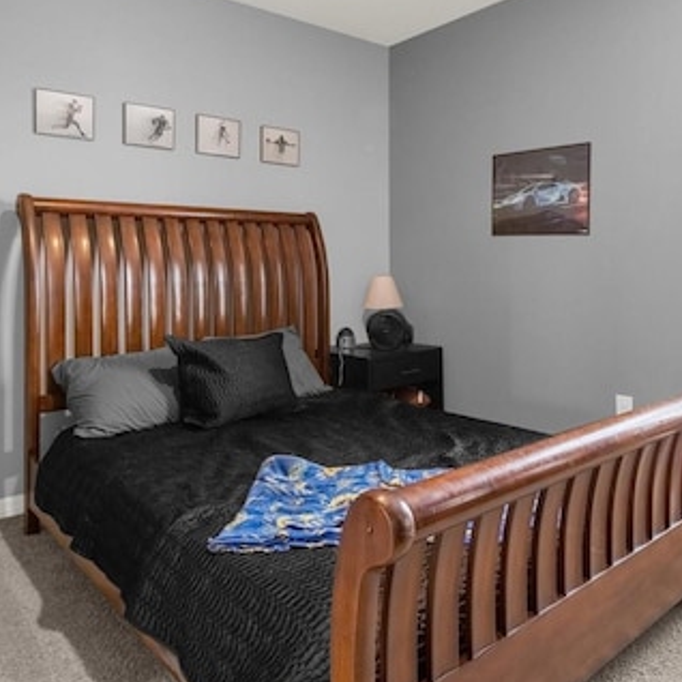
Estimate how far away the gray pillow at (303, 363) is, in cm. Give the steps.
Endpoints: (277, 331), (317, 395)
Actual span: about 38.7 cm
Span in the image = sqrt((317 - 277)^2 + (395 - 331)^2) = 75 px
Focal length: about 660 px
Distance from the camera = focal length * actual span / span in the image = 660 * 38.7 / 75 = 340.6 cm
